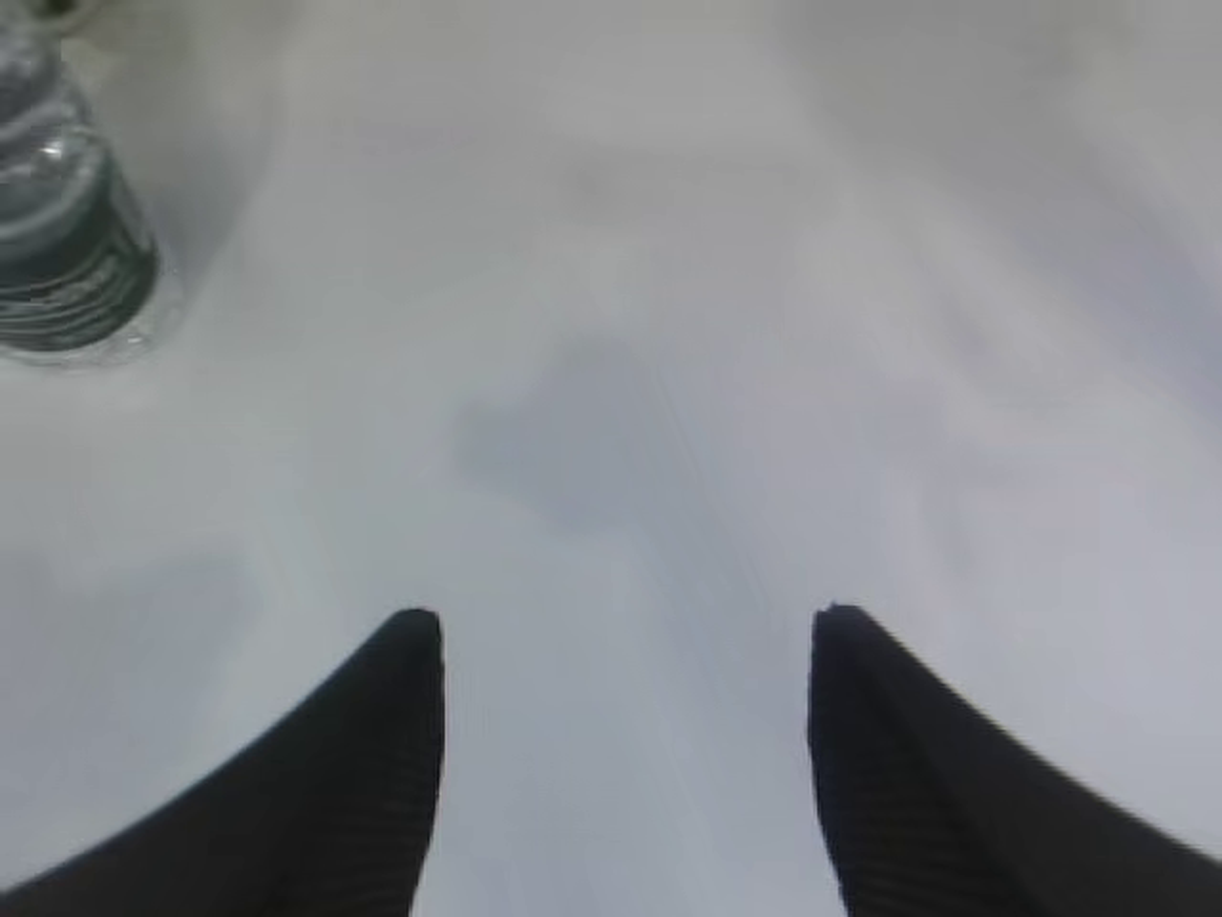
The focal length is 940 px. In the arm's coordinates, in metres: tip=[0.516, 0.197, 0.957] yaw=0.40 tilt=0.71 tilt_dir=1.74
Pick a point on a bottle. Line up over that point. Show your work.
Bottle: pixel (83, 304)
Spot straight below the gripper: (502, 710)
Gap right in the image ≈ -0.123 m
Gap up in the image ≈ 0.102 m
Image right, in the arm's axes = (cos(yaw), sin(yaw)) = (cos(0.40), sin(0.40)) = (0.921, 0.389)
Image up, in the arm's axes = (-sin(yaw), cos(yaw)) = (-0.389, 0.921)
Move = gap right × image right + gap up × image up = -0.123 × (0.921, 0.389) + 0.102 × (-0.389, 0.921) = (-0.153, 0.046) m
Target = tip + move = (0.516, 0.197) + (-0.153, 0.046) = (0.363, 0.243) m
Length of the move = √((-0.153)² + 0.046²) = 0.160 m
Lined up before moving (within 0.02 m)? 0.160 ≥ 0.02, so no
